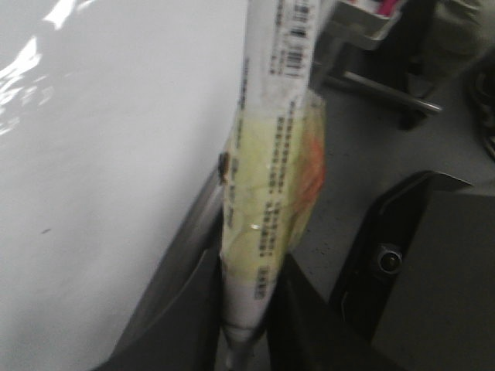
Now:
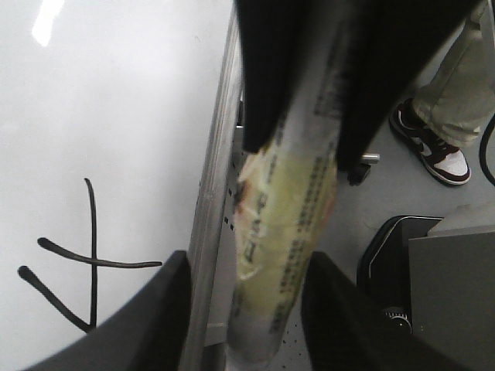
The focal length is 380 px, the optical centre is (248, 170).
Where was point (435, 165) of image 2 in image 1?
[490, 138]
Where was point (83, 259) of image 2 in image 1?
moved
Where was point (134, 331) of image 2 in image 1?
on the gripper
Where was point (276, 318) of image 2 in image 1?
moved
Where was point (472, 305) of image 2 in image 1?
[470, 259]
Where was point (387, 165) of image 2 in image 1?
[443, 121]
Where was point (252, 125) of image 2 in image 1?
moved
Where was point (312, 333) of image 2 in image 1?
on the gripper
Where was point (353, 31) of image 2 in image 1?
moved
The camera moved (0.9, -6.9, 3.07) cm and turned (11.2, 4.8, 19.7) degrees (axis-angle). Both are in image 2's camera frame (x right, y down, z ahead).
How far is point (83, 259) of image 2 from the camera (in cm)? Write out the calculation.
In image 1: it moved, so can't triangulate
Estimated depth ~ 18.3 cm
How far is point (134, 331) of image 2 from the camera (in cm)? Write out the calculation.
In image 1: it moves with the camera, so can't triangulate
Estimated depth ~ 7.0 cm
